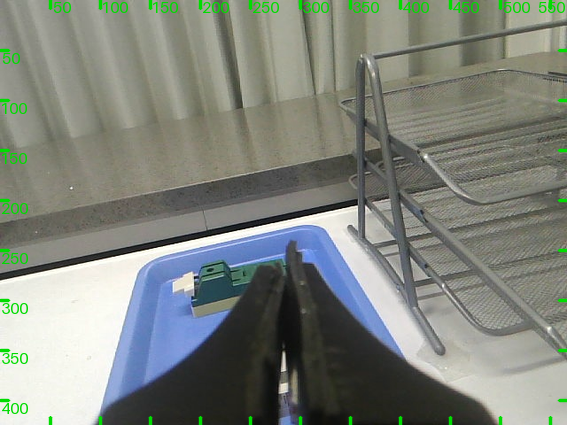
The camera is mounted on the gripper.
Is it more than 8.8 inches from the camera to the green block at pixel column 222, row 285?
Yep.

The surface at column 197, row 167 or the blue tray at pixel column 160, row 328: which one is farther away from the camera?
surface at column 197, row 167

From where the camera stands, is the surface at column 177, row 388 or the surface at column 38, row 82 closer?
surface at column 177, row 388

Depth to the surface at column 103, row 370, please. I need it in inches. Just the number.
18.3

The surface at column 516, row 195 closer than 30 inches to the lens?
Yep.

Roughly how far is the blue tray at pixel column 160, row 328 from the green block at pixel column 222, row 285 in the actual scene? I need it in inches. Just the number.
3.4

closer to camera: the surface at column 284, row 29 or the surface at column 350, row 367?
surface at column 350, row 367

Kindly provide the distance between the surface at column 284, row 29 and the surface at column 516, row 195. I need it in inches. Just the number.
35.6

